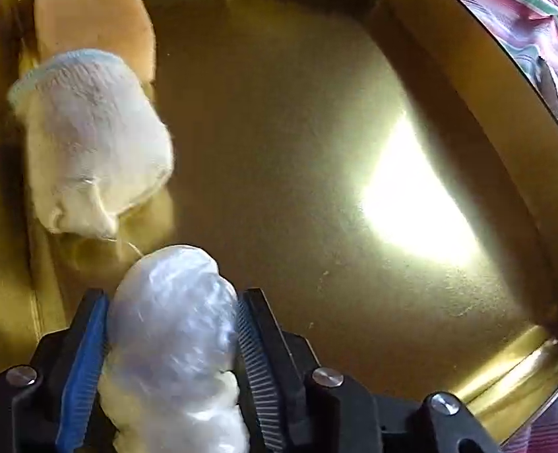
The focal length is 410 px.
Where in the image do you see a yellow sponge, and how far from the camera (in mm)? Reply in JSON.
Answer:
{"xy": [90, 22], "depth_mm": 161}

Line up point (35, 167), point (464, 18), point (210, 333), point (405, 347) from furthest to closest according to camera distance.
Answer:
point (464, 18)
point (405, 347)
point (35, 167)
point (210, 333)

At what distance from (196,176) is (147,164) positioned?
4.3 centimetres

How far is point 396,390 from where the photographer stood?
163mm

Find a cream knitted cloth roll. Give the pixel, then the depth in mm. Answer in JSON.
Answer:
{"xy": [90, 147], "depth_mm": 123}

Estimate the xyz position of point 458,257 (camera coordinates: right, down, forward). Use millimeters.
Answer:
(96, 18, 201)

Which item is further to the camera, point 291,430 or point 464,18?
point 464,18

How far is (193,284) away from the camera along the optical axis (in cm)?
10.1

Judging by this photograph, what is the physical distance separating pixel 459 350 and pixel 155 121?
17.2 centimetres

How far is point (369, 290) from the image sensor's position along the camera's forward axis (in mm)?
179

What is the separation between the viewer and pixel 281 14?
248mm

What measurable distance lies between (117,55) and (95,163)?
0.073 metres

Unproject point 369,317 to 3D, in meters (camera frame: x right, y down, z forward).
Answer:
(0.041, 0.040, 0.174)

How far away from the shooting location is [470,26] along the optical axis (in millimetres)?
226

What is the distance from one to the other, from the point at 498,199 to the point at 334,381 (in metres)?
0.200

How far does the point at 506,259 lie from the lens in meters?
0.211

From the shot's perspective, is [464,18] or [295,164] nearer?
[295,164]

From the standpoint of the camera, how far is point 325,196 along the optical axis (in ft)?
0.633

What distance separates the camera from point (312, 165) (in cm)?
19.9

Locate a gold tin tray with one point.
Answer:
(532, 101)
